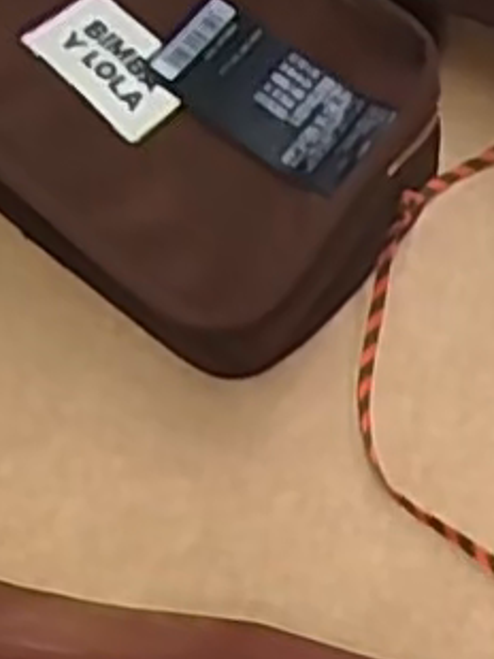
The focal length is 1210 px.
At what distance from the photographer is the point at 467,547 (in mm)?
388

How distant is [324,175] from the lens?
0.383 m

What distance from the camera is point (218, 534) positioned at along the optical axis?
1.314 feet

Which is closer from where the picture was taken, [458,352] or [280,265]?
[280,265]

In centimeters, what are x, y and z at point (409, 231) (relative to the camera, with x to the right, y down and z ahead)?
(5.8, -3.4, 42.7)

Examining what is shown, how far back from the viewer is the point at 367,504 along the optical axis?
39.6cm

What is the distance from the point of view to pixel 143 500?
406mm

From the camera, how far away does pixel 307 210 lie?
14.84 inches

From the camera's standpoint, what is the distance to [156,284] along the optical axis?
369 mm

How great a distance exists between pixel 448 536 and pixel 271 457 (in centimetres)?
6.5

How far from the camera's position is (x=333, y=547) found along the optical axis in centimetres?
39.5

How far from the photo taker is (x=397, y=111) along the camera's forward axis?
15.07 inches

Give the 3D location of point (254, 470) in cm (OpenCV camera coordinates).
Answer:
(0.3, 4.7, 40.7)

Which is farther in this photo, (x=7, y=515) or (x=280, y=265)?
(x=7, y=515)

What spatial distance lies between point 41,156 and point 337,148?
0.301 ft

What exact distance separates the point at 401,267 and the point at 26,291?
13.1 cm

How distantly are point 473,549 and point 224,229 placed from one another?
5.14 inches

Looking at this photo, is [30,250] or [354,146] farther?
[30,250]

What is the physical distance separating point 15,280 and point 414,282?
139mm

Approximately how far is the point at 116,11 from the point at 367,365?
5.61 inches

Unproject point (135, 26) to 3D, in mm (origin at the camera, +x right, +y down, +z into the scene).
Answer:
(-36, -99, 410)
